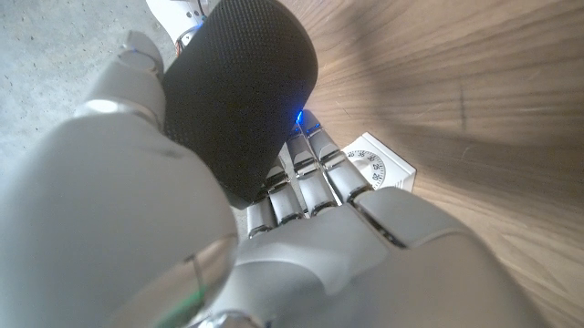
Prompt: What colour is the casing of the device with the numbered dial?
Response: The casing of the device with the dial is white.

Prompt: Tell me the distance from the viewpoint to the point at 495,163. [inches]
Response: 5.8

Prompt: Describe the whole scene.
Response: A robotic hand with shiny segmented fingers is at a rounded, mesh-covered object that looks like a speaker. Behind the fingers, a small device with a numbered dial sits on a wood-grain surface. A plain grey surface is visible at the upper left.

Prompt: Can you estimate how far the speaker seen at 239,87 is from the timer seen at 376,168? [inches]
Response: 7.1

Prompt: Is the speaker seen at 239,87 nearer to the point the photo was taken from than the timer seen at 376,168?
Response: Yes.

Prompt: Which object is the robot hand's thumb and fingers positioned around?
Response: The hand is positioned around a rounded object with a mesh surface, which looks like a speaker.

